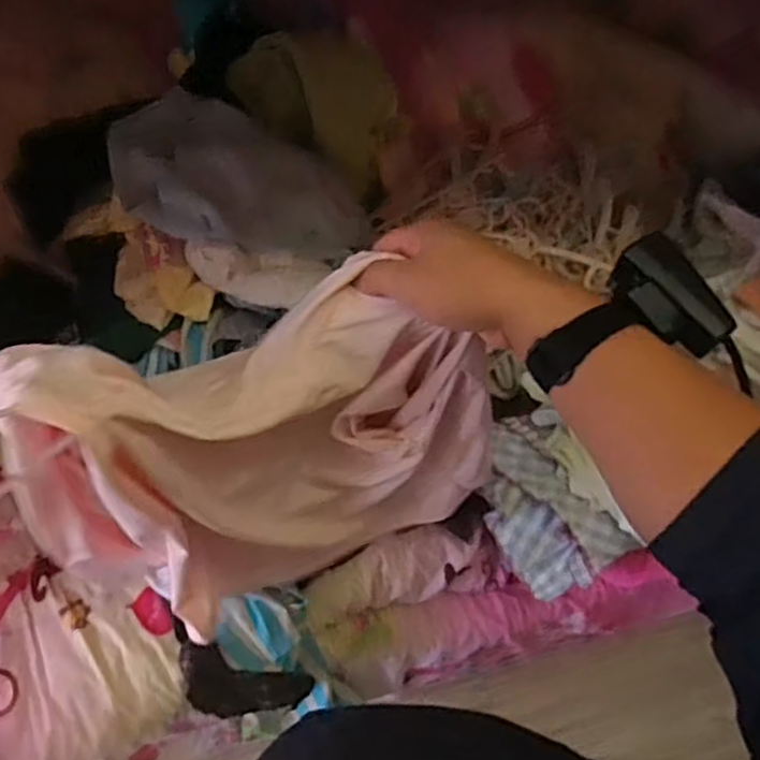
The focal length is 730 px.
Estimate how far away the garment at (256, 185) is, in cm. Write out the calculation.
Endpoints: (142, 107), (326, 276)
Physical size ≈ 33.2 cm
Size in the image = √((326 - 142)² + (276 - 107)²) = 250 px
Depth = focal length · physical size / size in the image = 730 · 33.2 / 250 = 96.9 cm
